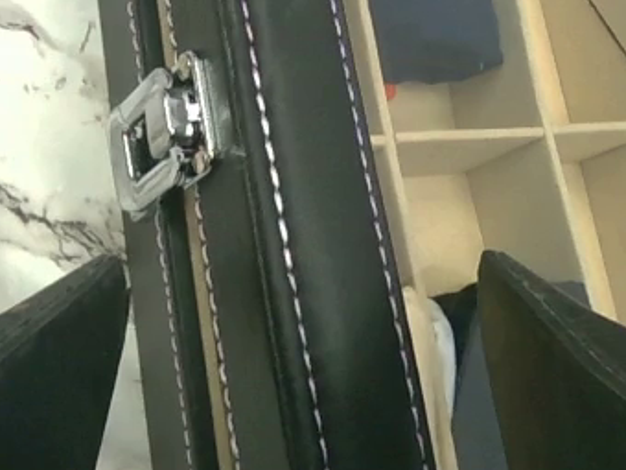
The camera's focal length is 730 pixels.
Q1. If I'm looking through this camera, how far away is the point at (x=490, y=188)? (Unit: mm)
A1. About 253 millimeters.

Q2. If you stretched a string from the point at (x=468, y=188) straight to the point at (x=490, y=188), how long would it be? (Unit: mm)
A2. I'd say 10 millimeters.

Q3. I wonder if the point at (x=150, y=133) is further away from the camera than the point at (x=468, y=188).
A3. no

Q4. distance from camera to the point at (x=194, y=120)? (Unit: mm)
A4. The point at (x=194, y=120) sits about 148 millimeters away.

